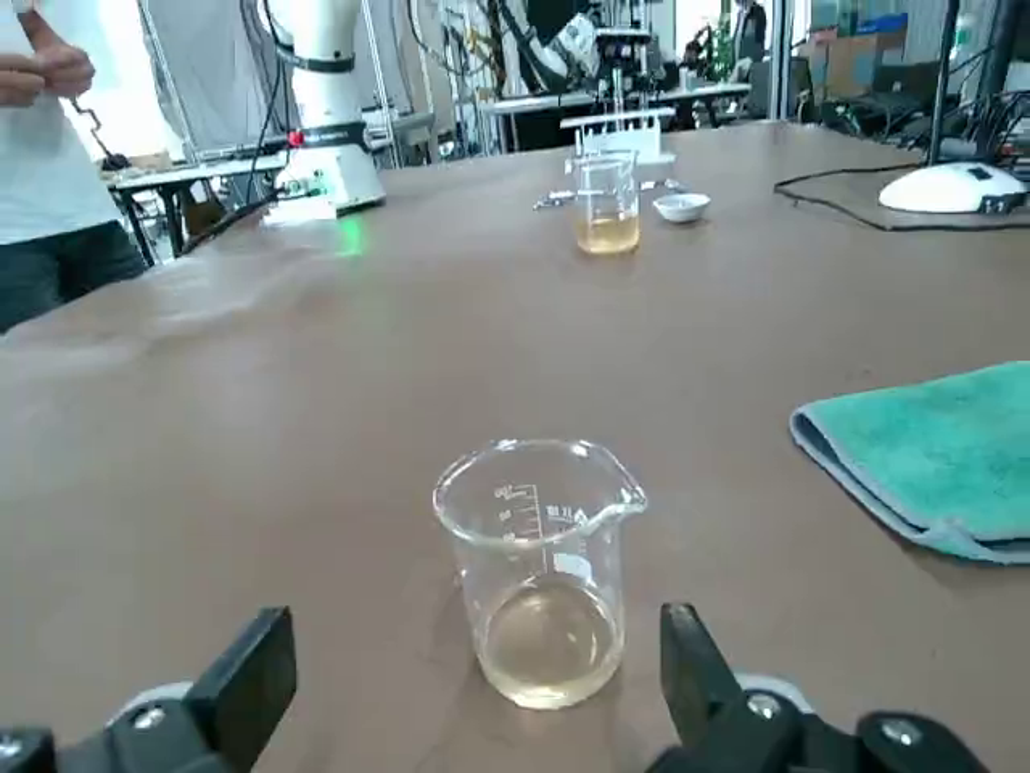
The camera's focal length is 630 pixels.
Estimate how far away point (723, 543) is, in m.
0.262
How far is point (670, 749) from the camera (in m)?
0.099
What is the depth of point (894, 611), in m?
0.220
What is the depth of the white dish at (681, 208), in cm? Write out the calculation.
Actual size ≈ 5.9 cm
Opposite edges: (655, 208), (705, 208)
Size in the image = 705 - 655 = 50 px
Distance = focal length * actual size / size in the image = 630 * 5.9 / 50 = 74.3 cm
